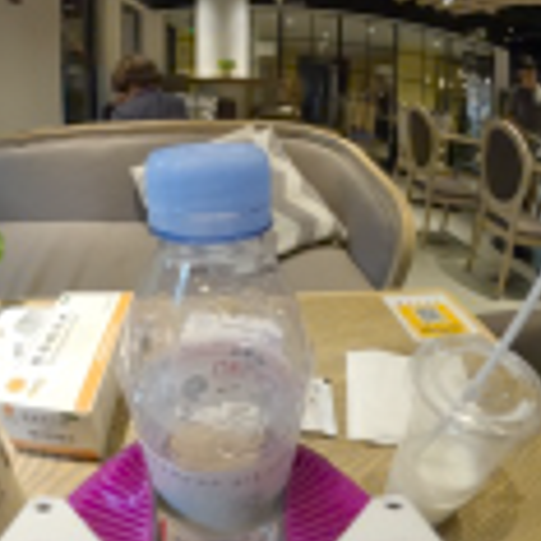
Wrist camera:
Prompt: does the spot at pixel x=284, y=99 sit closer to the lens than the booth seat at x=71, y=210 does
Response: nope

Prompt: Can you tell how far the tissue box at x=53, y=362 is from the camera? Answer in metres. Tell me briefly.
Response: Maybe 0.26 metres.

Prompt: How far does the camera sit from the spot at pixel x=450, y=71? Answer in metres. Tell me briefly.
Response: Roughly 5.47 metres from the viewpoint.

